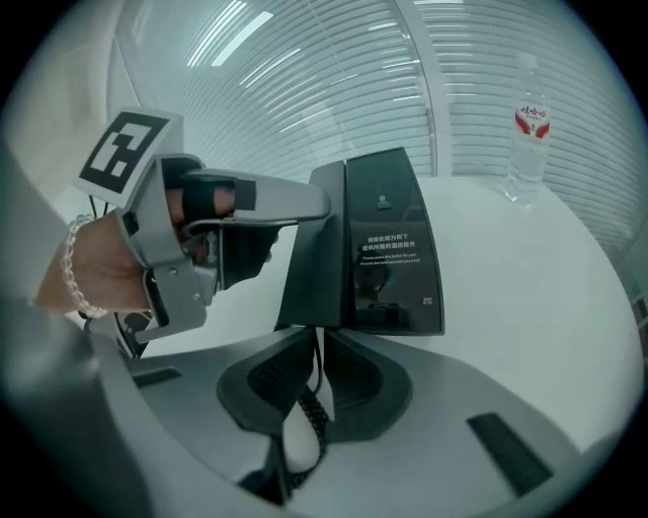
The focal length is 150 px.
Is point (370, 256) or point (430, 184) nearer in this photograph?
point (370, 256)

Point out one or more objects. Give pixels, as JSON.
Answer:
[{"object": "curly cord", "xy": [316, 415]}, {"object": "white bench", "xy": [527, 294]}]

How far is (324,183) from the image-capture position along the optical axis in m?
0.164

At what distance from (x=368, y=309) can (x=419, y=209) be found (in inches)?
3.49

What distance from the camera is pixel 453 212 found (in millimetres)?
202

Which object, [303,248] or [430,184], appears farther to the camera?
[430,184]

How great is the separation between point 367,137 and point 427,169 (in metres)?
0.170

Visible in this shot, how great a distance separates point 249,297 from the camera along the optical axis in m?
0.324

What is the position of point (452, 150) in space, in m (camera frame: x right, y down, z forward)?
(0.262, -0.219, 0.221)

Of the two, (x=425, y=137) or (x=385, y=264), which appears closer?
(x=385, y=264)

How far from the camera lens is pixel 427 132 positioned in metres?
0.246

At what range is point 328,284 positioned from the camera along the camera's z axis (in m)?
0.113

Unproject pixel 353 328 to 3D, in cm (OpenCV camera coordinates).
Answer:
(2.1, 5.2, 10.3)

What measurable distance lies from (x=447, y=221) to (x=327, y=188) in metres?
0.195

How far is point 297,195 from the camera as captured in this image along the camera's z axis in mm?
104

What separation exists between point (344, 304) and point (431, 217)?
0.715 ft

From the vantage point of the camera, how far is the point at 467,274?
0.159 meters

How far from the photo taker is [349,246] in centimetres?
12.4
